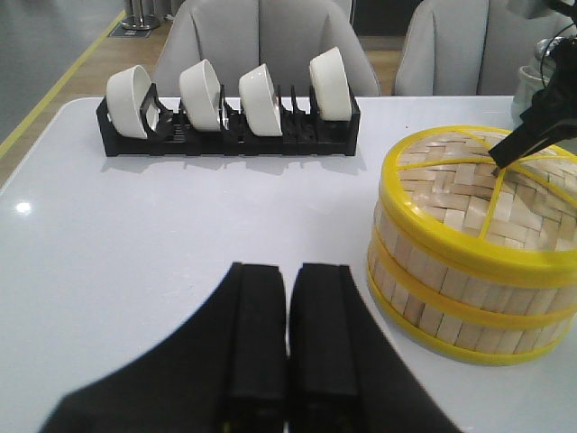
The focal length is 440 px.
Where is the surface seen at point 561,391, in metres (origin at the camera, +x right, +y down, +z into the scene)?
(0.252, 0.180, 0.411)

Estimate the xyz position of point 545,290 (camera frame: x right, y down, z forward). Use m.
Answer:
(0.209, 0.076, 0.362)

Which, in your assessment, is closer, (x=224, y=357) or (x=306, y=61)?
(x=224, y=357)

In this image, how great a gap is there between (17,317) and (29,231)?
0.468ft

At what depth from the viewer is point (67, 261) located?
1.721 ft

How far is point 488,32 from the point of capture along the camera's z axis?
3.470 feet

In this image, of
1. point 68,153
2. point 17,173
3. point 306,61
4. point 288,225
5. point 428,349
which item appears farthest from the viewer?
point 306,61

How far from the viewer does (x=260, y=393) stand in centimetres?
7.2

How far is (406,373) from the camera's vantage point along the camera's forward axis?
7.7cm

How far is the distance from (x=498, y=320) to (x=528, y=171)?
5.54 inches

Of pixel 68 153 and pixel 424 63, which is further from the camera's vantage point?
pixel 424 63

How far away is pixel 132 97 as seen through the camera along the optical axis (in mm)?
665

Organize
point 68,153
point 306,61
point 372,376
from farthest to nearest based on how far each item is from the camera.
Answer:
1. point 306,61
2. point 68,153
3. point 372,376

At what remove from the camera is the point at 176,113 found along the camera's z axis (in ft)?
2.75

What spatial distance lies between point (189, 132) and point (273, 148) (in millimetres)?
139

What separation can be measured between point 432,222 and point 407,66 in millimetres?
697

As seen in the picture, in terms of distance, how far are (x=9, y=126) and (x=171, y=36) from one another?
201.3 cm

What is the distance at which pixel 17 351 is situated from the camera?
426mm

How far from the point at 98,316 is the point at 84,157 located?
331 millimetres

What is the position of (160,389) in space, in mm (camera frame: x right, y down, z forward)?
(-19, 29, 66)

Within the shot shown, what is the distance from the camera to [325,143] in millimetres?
721

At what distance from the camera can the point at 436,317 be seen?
0.42 meters

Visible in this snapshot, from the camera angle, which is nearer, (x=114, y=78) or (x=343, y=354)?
(x=343, y=354)
